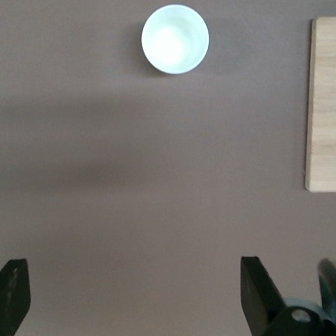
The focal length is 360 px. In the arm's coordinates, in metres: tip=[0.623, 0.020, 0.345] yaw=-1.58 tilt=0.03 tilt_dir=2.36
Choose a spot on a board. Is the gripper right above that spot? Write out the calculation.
Board: pixel (332, 103)
Spot straight below the gripper: (153, 141)
Error right in the picture ≈ 0.244 m
Error up in the picture ≈ 0.051 m
Picture right, in the arm's axes = (cos(yaw), sin(yaw)) = (cos(-1.58), sin(-1.58)) = (-0.009, -1.000)
Picture up, in the arm's axes = (-sin(yaw), cos(yaw)) = (1.000, -0.009)
Move = error right × picture right + error up × picture up = 0.244 × (-0.009, -1.000) + 0.051 × (1.000, -0.009) = (0.049, -0.244) m
New position = tip + move = (0.623, 0.020) + (0.049, -0.244) = (0.672, -0.224) m
Distance to move = √(0.049² + (-0.244)²) = 0.249 m
Lined up (within 0.02 m)? 0.249 ≥ 0.02, so no
